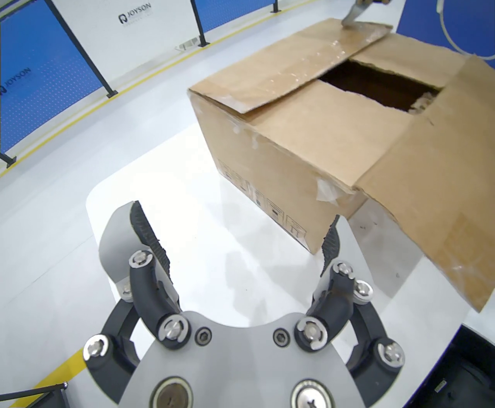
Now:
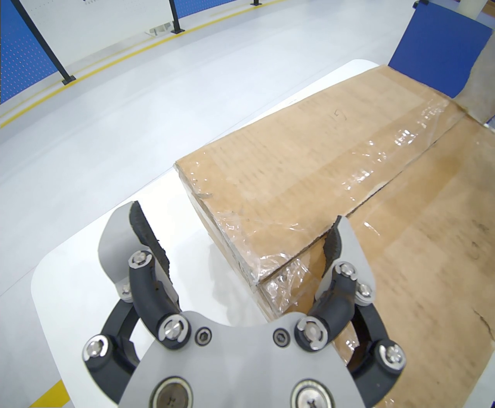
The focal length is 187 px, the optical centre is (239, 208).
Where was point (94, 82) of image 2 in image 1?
[133, 94]
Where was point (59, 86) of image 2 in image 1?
[104, 99]
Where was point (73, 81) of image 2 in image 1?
[116, 94]
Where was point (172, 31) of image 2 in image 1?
[199, 44]
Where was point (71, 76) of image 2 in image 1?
[114, 91]
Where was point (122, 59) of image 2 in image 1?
[156, 73]
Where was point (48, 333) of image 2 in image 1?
[95, 227]
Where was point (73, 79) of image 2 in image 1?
[116, 92]
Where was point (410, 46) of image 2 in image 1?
[409, 23]
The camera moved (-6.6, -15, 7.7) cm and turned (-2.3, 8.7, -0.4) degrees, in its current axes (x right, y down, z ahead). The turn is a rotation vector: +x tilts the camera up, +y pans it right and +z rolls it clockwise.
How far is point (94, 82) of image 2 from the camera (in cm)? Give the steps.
Match in image 1: (133, 94)
Lens distortion: too large to triangulate
Estimated depth ~ 180.9 cm
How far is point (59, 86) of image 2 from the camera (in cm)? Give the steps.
Match in image 1: (104, 99)
Lens distortion: too large to triangulate
Estimated depth ~ 178.1 cm
